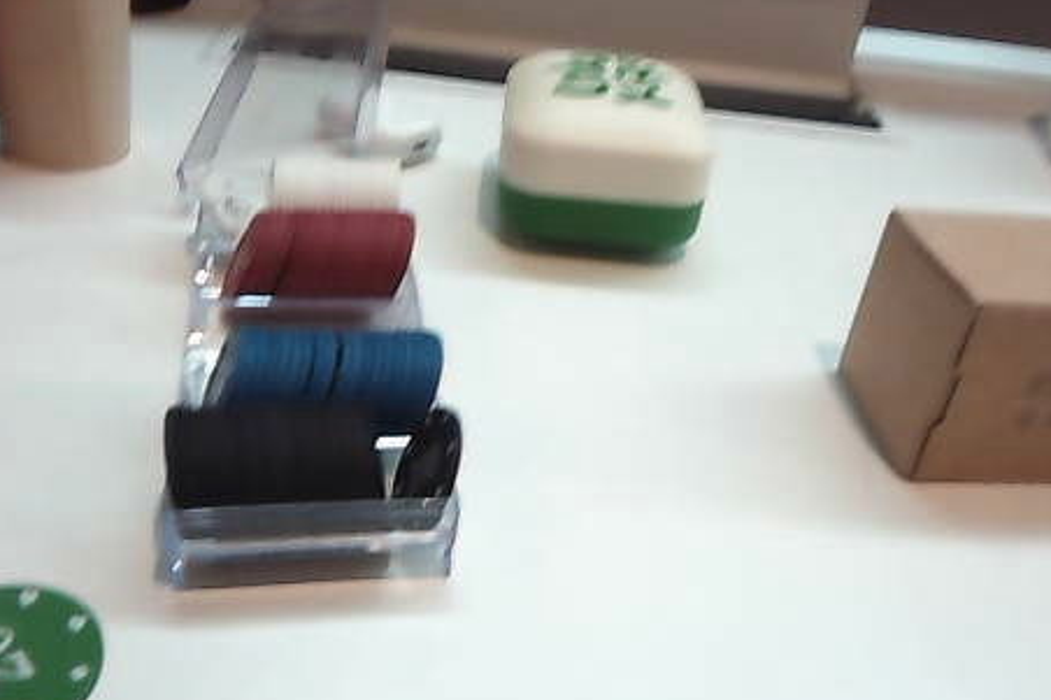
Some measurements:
depth to the paper cup at [38, 31]:
417 millimeters
the white-and-green case at [605, 152]_width:
83 millimeters
3D distance between the paper cup at [38, 31] and the white-and-green case at [605, 152]:
228 millimeters
